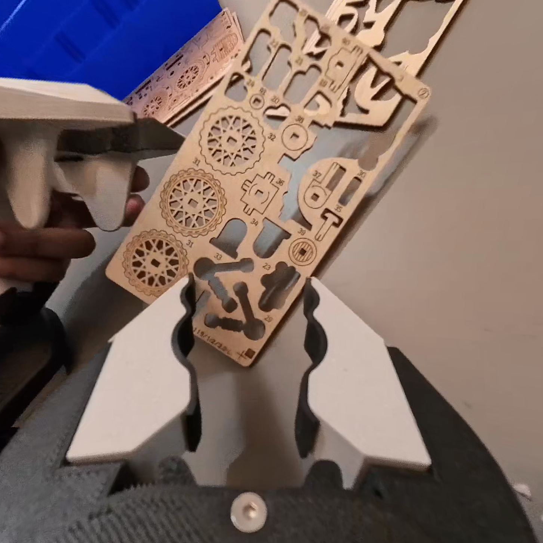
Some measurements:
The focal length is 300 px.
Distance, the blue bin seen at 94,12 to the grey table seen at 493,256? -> ~353 mm
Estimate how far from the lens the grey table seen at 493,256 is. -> The grey table seen at 493,256 sits about 131 mm away.
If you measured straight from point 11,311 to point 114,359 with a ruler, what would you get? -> approx 170 mm
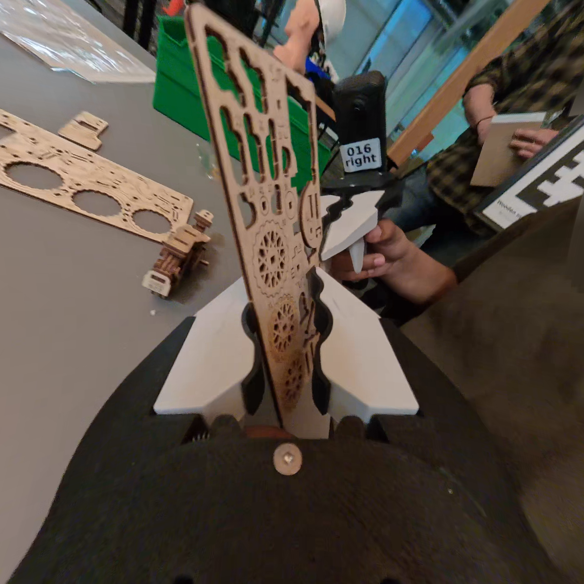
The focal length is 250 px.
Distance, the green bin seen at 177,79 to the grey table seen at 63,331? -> ~382 mm
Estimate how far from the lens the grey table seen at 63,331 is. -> The grey table seen at 63,331 sits about 143 mm away.
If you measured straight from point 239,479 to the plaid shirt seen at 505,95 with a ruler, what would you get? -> approx 1238 mm
